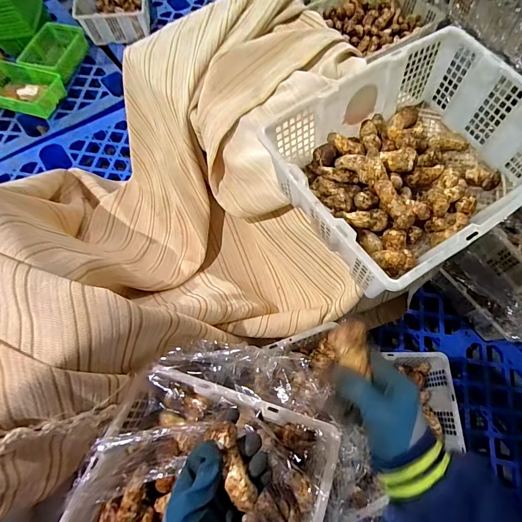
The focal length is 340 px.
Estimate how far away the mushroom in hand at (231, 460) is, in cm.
36.4
